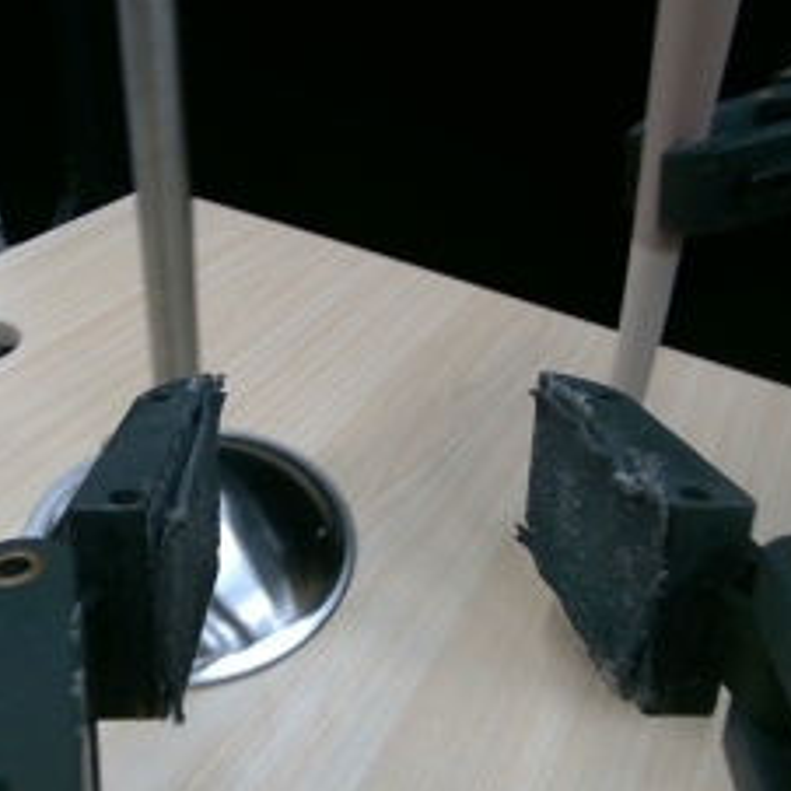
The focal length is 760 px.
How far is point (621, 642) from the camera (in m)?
0.080
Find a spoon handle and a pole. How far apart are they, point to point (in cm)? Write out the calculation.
Spoon handle: at (691, 50), depth ~ 19.7 cm
Pole: at (159, 169), depth ~ 23.3 cm
Gap in the image plane ~ 14.8 cm
Depth gap = 23.3 - 19.7 = 3.6 cm
Distance = sqrt(gap in the image plane**2 + depth gap**2) = sqrt(14.8**2 + 3.6**2) = 15.2 cm
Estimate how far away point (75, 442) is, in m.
0.390
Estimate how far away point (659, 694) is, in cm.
7.7
